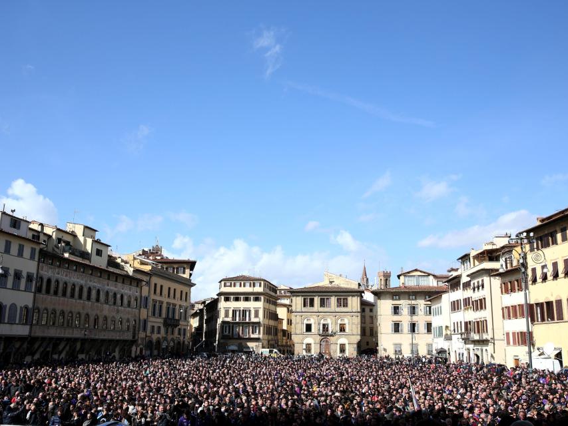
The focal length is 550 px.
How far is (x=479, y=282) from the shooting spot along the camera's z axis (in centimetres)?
5161

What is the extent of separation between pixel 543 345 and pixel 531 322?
3801 millimetres

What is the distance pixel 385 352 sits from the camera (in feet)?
236

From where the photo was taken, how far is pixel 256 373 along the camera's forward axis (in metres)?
32.4

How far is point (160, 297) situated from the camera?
67.5 metres

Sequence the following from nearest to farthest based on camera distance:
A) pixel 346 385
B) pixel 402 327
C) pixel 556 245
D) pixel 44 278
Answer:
pixel 346 385 → pixel 556 245 → pixel 44 278 → pixel 402 327

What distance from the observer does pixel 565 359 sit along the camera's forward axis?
35205 mm

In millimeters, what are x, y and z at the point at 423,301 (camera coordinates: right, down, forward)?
(18826, 11963, 73112)

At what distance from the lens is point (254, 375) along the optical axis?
30943 millimetres

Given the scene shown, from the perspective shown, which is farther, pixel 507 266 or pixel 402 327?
pixel 402 327

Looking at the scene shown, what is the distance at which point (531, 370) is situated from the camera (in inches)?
1166

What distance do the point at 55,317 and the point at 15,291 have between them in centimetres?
599

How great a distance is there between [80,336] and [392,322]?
39861 millimetres

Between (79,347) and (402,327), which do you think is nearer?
(79,347)

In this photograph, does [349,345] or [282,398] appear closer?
[282,398]

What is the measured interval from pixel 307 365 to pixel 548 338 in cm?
1727

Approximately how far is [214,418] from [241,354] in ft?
172

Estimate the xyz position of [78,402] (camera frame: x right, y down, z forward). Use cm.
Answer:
(-694, 641, 1868)

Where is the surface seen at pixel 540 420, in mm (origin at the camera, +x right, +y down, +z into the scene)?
(6105, 4939, 12866)

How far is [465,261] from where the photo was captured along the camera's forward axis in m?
56.5

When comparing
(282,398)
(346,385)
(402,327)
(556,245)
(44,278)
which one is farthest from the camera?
(402,327)

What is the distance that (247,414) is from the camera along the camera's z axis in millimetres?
16376

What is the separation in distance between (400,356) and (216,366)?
3847 centimetres
